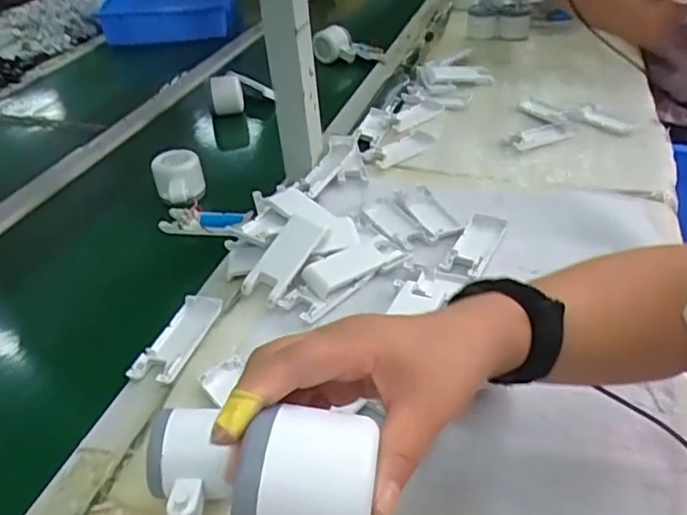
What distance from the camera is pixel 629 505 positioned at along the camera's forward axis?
0.40m

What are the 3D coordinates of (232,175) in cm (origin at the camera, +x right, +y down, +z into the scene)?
(-17.9, -13.1, 96.9)

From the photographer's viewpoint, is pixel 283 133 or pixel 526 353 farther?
pixel 283 133

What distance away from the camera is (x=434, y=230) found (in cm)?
63.3

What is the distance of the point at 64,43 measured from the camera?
1.13 meters

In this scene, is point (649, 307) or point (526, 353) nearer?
point (526, 353)

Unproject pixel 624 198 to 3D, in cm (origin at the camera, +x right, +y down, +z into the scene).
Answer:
(30.9, -6.5, 66.1)

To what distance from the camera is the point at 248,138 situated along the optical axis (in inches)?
37.05

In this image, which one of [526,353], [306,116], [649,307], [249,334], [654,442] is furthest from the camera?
[306,116]

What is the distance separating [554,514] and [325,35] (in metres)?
0.79

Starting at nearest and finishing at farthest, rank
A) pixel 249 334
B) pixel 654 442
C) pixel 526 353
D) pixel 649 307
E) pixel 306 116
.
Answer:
pixel 526 353 < pixel 649 307 < pixel 654 442 < pixel 249 334 < pixel 306 116

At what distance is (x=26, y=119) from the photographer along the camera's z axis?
919 millimetres

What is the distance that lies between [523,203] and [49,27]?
3.192 ft

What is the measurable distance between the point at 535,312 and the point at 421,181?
0.41 m

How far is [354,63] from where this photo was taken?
101.4 cm

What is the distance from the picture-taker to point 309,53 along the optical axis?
63.9cm

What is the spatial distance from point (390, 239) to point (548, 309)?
0.31 m

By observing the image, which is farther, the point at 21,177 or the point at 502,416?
the point at 21,177

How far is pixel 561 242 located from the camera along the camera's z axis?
608mm

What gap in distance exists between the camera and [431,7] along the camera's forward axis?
1.28 metres

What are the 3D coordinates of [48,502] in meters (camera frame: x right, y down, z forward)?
(-0.208, 0.173, 0.425)

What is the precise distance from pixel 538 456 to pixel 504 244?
0.781 feet

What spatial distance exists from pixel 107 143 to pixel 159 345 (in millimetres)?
443
